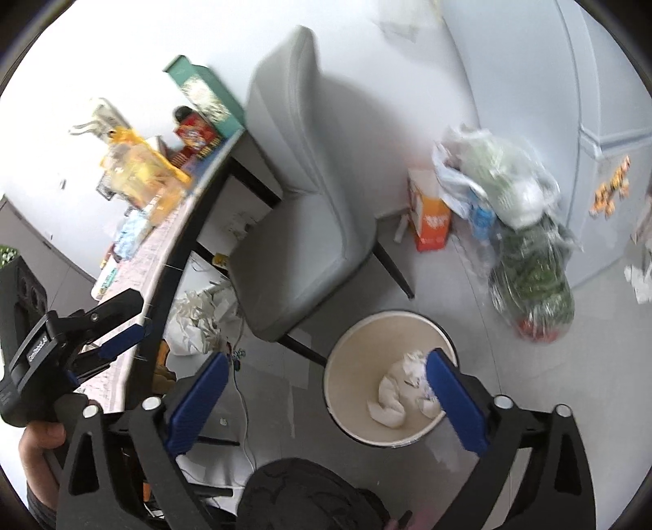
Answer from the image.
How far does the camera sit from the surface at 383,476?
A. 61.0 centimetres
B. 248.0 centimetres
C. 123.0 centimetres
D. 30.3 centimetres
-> A
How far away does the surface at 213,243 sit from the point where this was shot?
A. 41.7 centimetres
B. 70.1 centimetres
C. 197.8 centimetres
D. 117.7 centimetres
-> D
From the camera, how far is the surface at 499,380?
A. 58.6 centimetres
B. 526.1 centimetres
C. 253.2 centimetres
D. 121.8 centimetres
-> A
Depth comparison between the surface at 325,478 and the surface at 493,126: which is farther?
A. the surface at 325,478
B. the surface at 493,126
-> B
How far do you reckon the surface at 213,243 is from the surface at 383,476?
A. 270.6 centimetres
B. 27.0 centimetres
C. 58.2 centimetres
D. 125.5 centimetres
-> D
